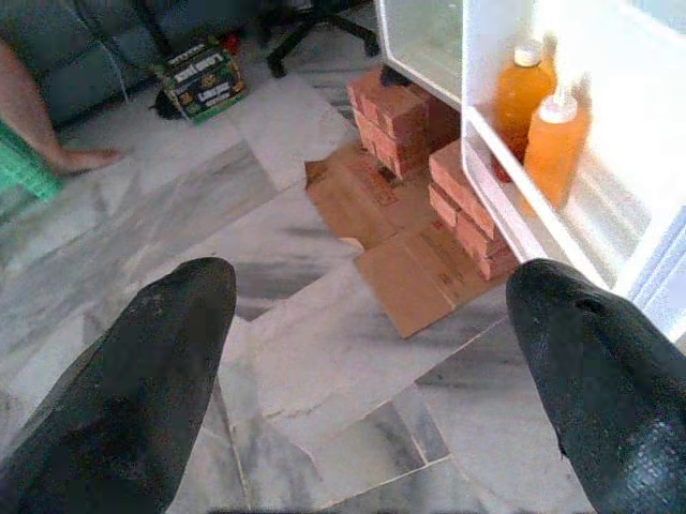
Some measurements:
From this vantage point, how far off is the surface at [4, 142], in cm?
128.9 cm

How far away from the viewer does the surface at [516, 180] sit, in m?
0.492 m

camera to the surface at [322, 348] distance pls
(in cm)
88.5 cm

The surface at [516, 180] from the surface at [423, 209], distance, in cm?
51.2 cm

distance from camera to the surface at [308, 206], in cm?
110.9 cm

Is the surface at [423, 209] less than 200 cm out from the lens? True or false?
true

